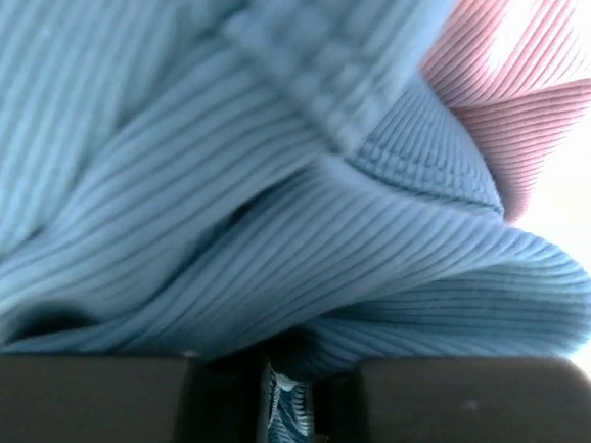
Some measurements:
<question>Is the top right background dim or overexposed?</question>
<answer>Overexposed, nearly white</answer>
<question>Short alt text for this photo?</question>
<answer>Close-up of ribbed fabric above a gripper</answer>
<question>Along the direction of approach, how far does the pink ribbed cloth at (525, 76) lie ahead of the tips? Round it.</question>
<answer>about 3 cm</answer>
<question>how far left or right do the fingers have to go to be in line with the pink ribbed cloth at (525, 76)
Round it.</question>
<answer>7 cm right</answer>
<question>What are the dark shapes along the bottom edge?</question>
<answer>Gripper fingers</answer>
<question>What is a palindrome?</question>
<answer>A palindrome is a word or phrase that reads the same forwards and backwards.</answer>
